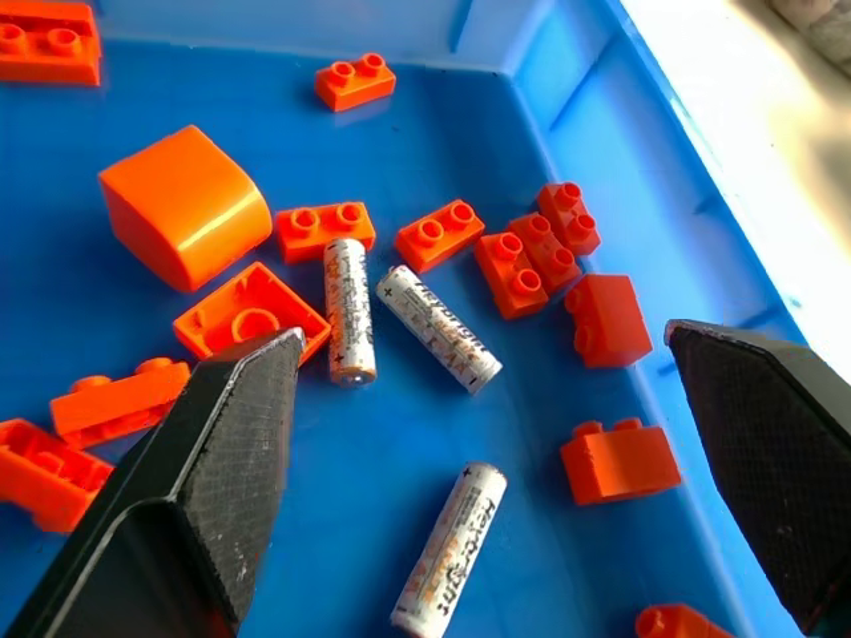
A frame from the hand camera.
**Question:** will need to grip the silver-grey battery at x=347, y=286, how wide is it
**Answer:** About 1.4 centimeters, judging by the image.

